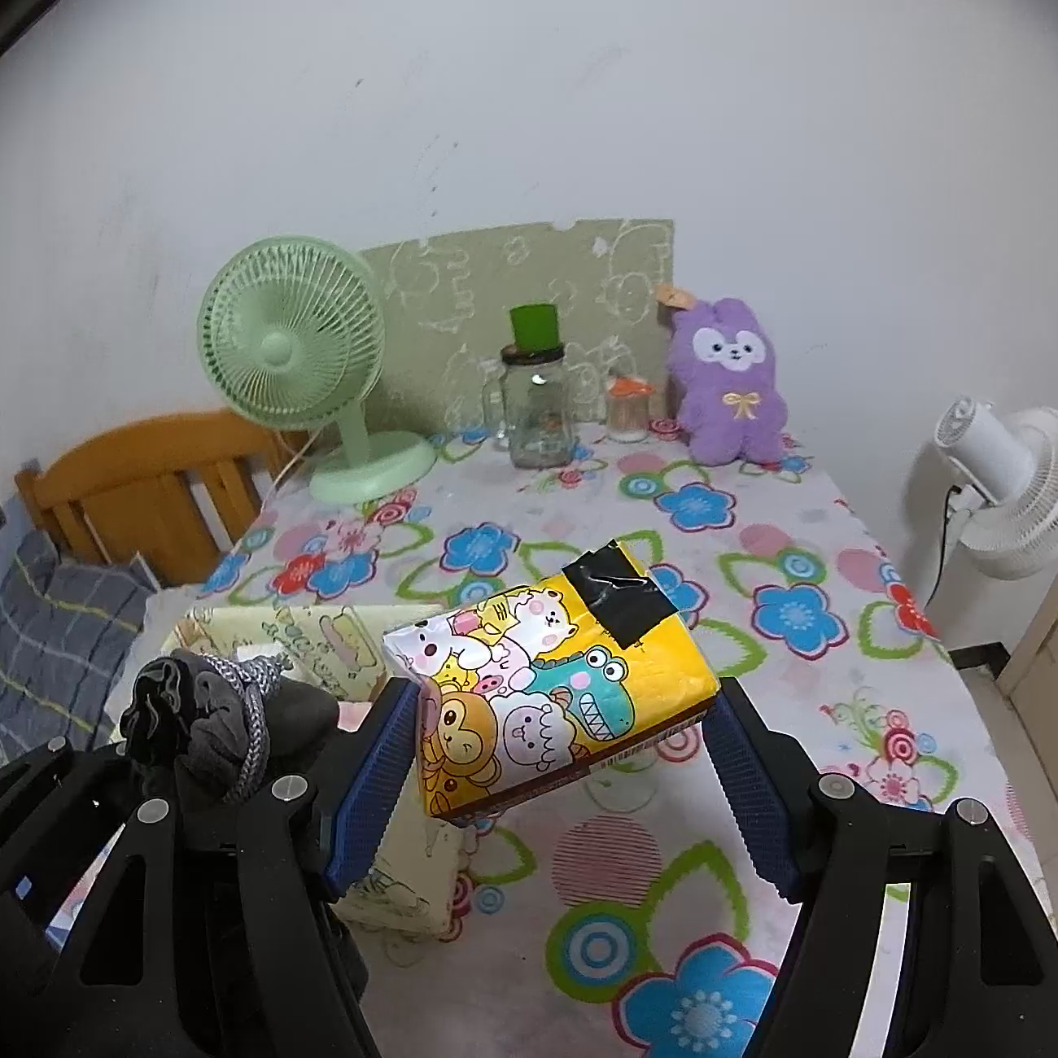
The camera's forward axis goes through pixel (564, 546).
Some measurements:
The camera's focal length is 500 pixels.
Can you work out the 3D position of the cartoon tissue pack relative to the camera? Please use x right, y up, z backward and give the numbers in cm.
(-0.2, -2.9, -11.2)
